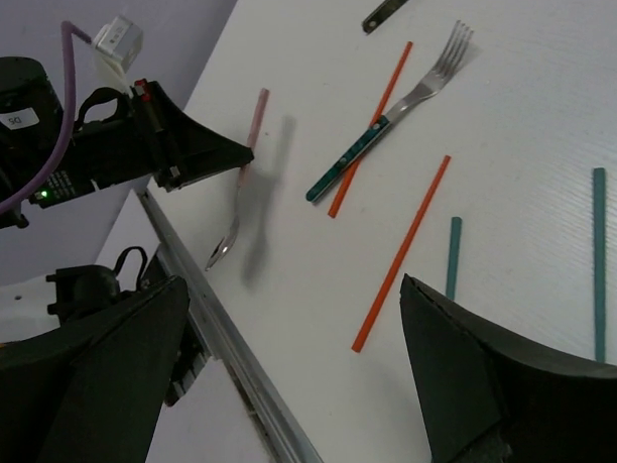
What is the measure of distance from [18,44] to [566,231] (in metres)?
0.71

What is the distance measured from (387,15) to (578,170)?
25.8 cm

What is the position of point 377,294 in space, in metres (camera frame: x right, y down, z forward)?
(0.062, 0.056, 0.351)

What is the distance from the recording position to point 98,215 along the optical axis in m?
0.77

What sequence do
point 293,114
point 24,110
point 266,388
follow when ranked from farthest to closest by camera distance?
1. point 293,114
2. point 266,388
3. point 24,110

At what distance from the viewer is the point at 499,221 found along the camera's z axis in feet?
0.97

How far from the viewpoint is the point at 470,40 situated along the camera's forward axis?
0.34 meters

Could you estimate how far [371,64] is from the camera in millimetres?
418

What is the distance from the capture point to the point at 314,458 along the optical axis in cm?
35.8

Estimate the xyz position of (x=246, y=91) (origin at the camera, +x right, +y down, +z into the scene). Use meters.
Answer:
(-0.089, -0.201, 0.571)

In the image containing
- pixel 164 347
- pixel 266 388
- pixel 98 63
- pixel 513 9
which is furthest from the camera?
pixel 266 388

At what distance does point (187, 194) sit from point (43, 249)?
1.139ft

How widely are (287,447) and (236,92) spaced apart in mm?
475

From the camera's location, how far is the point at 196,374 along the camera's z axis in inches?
19.72

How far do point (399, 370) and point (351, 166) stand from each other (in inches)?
7.85

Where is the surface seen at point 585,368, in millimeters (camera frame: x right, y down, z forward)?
(48, 24, 66)

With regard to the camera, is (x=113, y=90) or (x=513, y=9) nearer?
(x=513, y=9)

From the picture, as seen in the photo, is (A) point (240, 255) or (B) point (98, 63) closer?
(B) point (98, 63)

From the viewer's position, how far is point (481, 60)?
13.19 inches

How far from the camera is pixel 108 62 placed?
0.34 metres

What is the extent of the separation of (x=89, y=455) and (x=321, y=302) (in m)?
0.32

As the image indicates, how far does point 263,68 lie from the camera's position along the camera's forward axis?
1.816ft

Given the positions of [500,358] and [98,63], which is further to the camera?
[98,63]
